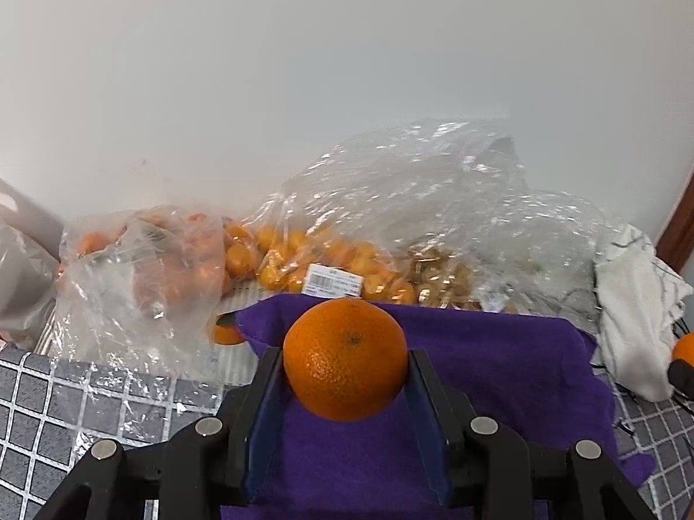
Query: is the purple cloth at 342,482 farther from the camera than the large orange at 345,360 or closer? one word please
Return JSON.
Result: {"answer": "farther"}
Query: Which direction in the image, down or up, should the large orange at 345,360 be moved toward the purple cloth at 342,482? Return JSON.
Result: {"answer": "down"}
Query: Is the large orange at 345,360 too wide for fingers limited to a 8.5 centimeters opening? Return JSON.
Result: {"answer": false}
